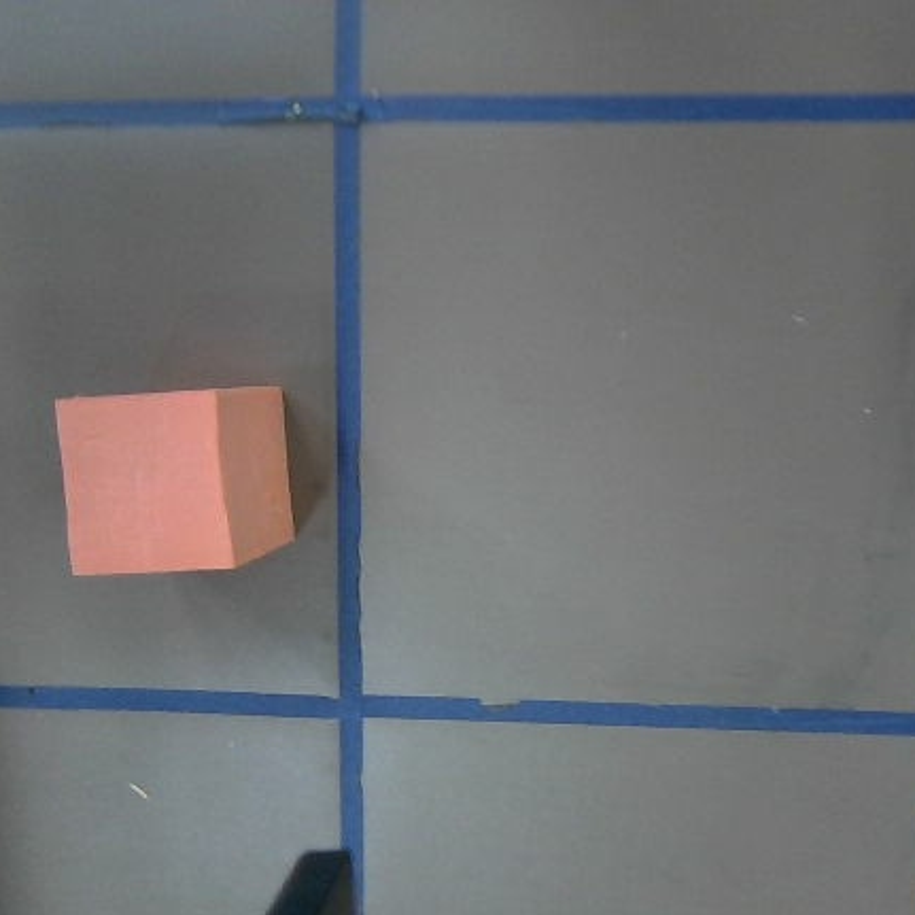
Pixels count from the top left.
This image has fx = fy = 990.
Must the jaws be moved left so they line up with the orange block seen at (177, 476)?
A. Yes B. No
A
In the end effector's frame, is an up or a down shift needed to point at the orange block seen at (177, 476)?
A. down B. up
B
